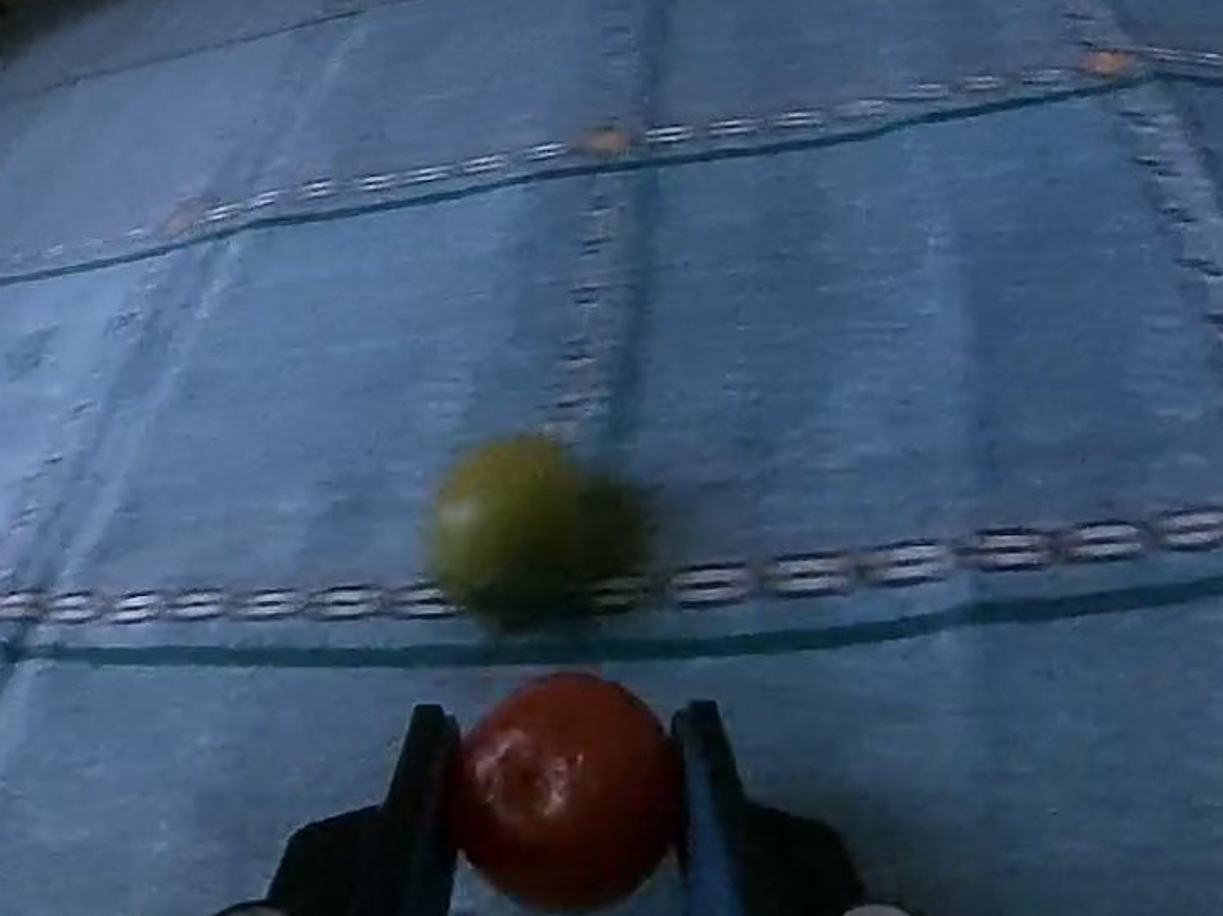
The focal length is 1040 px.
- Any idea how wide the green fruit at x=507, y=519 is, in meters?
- From the image, the width of the green fruit at x=507, y=519 is estimated at 0.038 meters.
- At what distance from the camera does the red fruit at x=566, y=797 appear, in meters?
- The red fruit at x=566, y=797 sits 0.107 meters from the camera.
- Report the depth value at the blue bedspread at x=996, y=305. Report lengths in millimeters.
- The camera sees the blue bedspread at x=996, y=305 at a depth of 184 millimeters.
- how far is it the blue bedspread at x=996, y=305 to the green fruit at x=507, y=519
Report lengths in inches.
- distance from the blue bedspread at x=996, y=305 to the green fruit at x=507, y=519 is roughly 4.0 inches
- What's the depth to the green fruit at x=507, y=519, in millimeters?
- The green fruit at x=507, y=519 appears at a camera distance of 160 millimeters.
